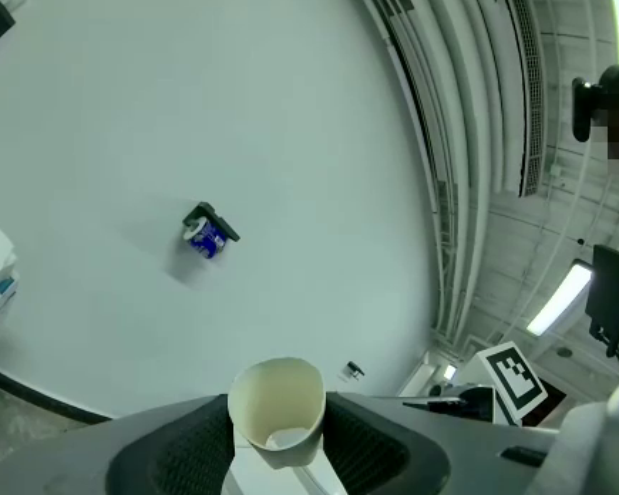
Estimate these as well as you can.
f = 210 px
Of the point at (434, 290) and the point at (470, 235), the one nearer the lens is the point at (470, 235).
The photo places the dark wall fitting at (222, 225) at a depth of 0.683 m.
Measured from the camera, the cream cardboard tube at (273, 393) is 0.089 m away.
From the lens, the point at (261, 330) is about 1.010 m away.
